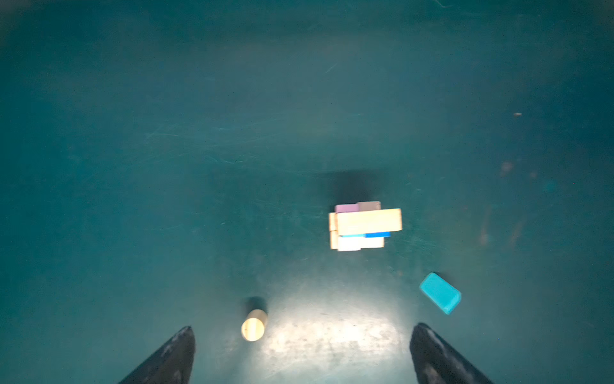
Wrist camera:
If a person has spotted the cylinder at (x=253, y=325), is looking rightward in the picture the right advice for finding the tower at (x=365, y=226)?
1: yes
2: no
Answer:
1
Would the left-right distance between the cylinder at (x=253, y=325) and the tower at (x=365, y=226) start shrinking if the cylinder at (x=253, y=325) rolled toward the right of the picture?
1: no
2: yes
Answer:
2
